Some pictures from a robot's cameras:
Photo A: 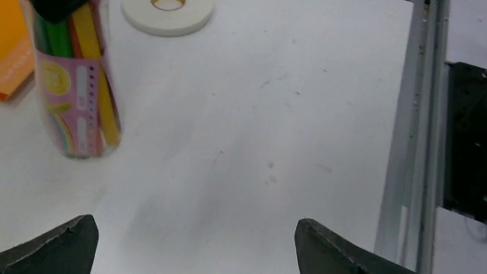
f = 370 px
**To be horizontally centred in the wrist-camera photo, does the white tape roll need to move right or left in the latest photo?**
right

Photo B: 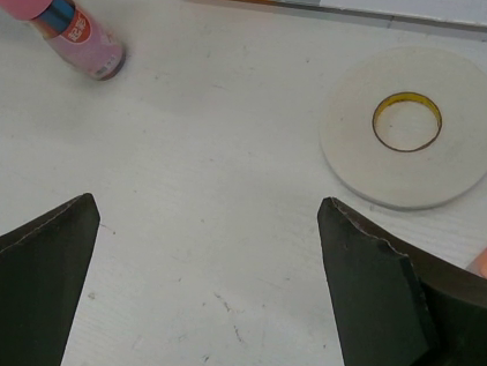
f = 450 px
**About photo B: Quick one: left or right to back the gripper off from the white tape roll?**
left

